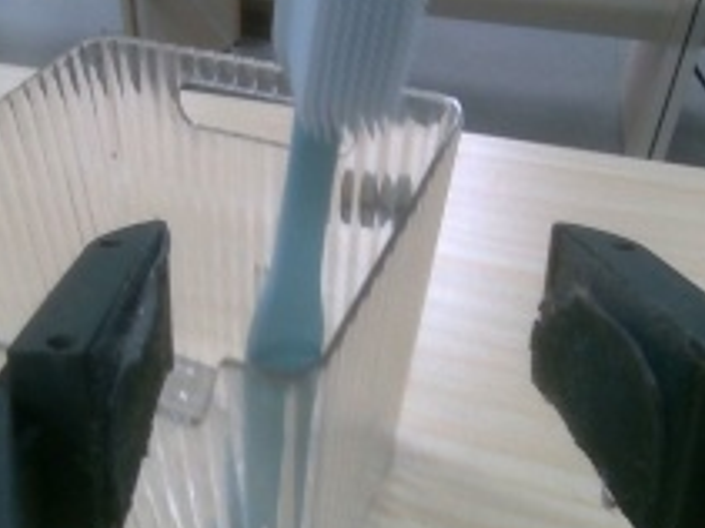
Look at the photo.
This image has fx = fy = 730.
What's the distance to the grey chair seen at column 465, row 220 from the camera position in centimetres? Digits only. not in frame
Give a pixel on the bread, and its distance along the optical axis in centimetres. not visible
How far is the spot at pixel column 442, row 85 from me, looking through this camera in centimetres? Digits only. 197.8
